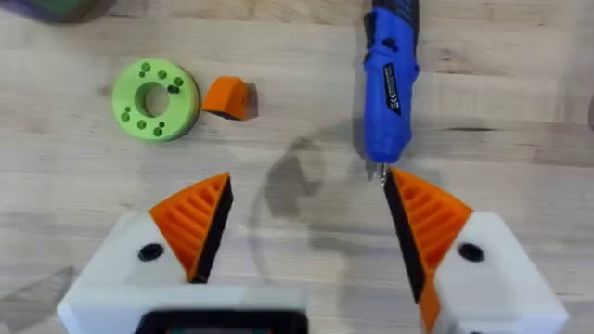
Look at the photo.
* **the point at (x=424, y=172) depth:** 37 cm.
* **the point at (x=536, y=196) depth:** 36 cm.
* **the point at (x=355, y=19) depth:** 37 cm.
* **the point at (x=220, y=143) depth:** 38 cm.
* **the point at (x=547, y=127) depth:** 36 cm.
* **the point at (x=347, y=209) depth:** 37 cm.
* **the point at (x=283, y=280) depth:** 38 cm.
